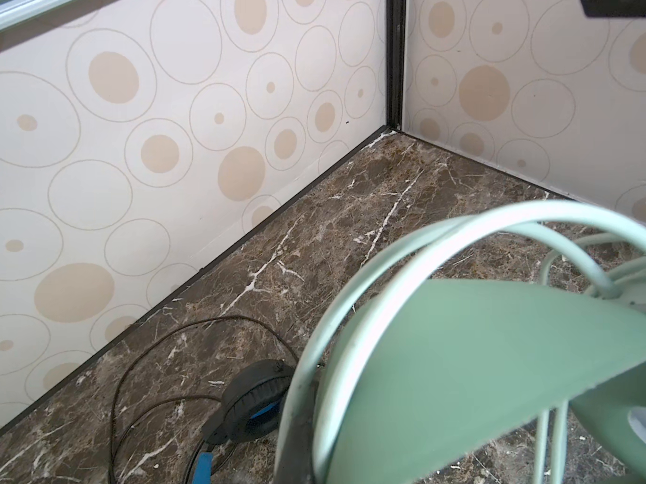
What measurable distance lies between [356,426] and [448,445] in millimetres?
20

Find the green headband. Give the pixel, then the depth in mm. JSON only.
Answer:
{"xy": [473, 350], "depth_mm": 75}

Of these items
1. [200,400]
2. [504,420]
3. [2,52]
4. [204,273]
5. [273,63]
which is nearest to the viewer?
[504,420]

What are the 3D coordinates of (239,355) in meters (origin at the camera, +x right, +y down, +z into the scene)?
(-0.133, 0.169, 0.495)

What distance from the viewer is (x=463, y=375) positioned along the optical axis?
71mm

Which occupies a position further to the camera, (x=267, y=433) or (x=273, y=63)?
(x=273, y=63)

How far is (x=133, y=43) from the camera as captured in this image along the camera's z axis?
0.412 metres

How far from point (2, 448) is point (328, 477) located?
0.674 meters

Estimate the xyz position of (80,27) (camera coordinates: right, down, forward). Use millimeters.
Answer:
(-282, -233, 371)

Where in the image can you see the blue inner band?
(203,482)

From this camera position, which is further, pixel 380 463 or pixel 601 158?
pixel 601 158

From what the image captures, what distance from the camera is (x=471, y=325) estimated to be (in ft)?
0.265

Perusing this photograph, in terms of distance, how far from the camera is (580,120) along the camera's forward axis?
556 mm

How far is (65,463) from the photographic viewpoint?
43.8cm

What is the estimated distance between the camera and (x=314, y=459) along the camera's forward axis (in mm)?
70

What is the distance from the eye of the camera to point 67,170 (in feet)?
1.397

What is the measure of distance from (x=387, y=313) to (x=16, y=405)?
717 millimetres

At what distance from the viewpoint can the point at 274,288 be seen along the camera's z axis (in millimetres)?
562

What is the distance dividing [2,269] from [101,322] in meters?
0.168
